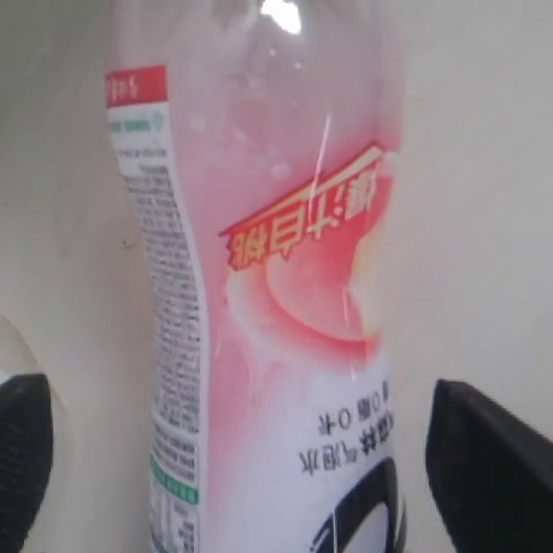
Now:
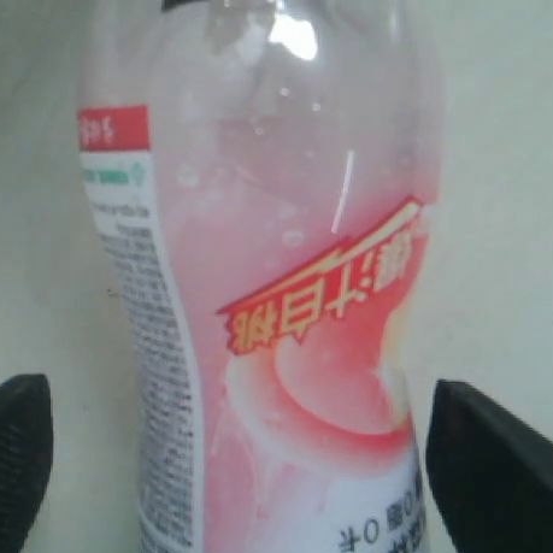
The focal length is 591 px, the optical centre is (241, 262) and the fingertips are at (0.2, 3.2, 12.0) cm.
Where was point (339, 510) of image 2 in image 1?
[318, 399]
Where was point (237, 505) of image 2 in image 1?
[236, 396]
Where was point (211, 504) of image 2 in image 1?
[214, 396]
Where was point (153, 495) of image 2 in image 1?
[166, 395]
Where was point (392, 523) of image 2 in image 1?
[362, 414]
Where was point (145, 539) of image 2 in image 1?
[159, 435]
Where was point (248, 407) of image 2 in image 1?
[245, 314]
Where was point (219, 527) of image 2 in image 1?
[221, 414]
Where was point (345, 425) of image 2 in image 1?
[323, 330]
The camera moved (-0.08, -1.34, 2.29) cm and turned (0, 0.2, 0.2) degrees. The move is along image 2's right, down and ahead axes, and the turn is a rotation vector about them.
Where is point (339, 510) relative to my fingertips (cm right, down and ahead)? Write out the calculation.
Same point in image 1: (318, 399)
Lens distortion: small
Corrected for the turn = (318, 399) rotated by (0, -0.2, -0.2) degrees = (316, 399)
Shift in y = 399 − 510 = -111 px
Pixels from centre = 399 − 262 = 137 px
Depth = (focal length × move down − pixels from centre × move ahead) / shift = (591 × (-1.34) − 137 × 2.29) / (-111) = (-791.94 − 313.73) / (-111) = -1105.67 / (-111) = 10.0 cm
Right of the camera = (x − centre x) × depth / focal length = (339 − 241) × 10.0 / 591 = 1.7 cm
Down from the camera = (y − centre y) × depth / focal length = (510 − 262) × 10.0 / 591 = 4.2 cm
From the fingertips = (right, down, depth) − fingertips = (1.7, 4.2, 10.0) − (0.2, 3.2, 12.0) = (1.5, 1.0, -2.0) cm
If I closed now, would that point be between the fingertips? yes
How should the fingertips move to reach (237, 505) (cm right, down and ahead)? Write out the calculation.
Same point in image 1: (236, 396)
Lens distortion: small
Corrected for the turn = (236, 396) rotated by (0, -0.2, -0.2) degrees = (234, 396)
Shift in y = 396 − 505 = -109 px
Pixels from centre = 396 − 262 = 134 px
Depth = (focal length × move down − pixels from centre × move ahead) / shift = (591 × (-1.34) − 134 × 2.29) / (-109) = (-791.94 − 306.86) / (-109) = -1098.8 / (-109) = 10.1 cm
Right of the camera = (x − centre x) × depth / focal length = (237 − 241) × 10.1 / 591 = -0.1 cm
Down from the camera = (y − centre y) × depth / focal length = (505 − 262) × 10.1 / 591 = 4.2 cm
From the fingertips = (right, down, depth) − fingertips = (-0.1, 4.2, 10.1) − (0.2, 3.2, 12.0) = (-0.3, 1.0, -1.9) cm
If I closed now, would that point be between the fingertips? yes
